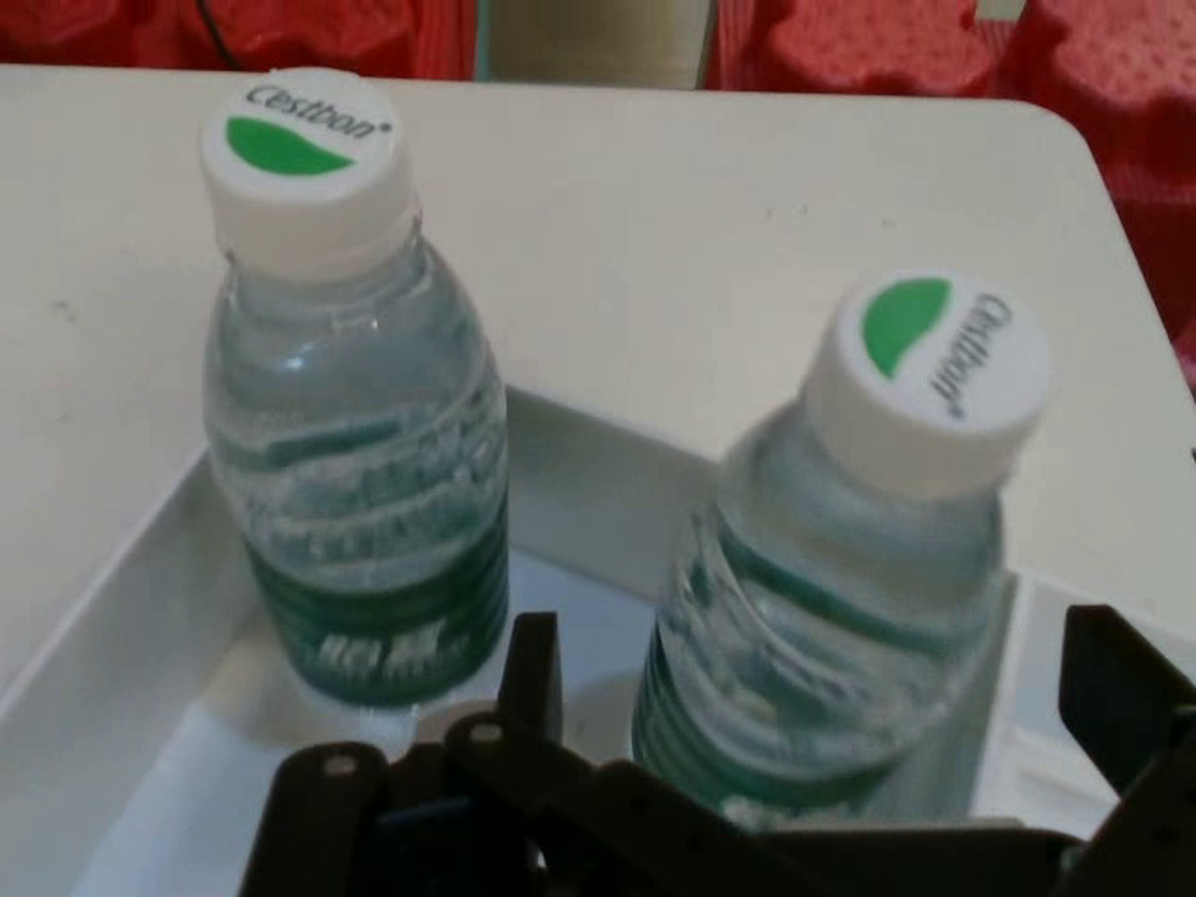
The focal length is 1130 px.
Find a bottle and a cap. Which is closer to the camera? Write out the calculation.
Bottle: pixel (355, 402), depth ≈ 19.5 cm
Cap: pixel (927, 384), depth ≈ 15.6 cm
Depths: 15.6 < 19.5
Closer to the camera: cap
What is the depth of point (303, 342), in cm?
18.8
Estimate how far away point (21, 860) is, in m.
0.254
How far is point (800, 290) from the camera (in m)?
0.434
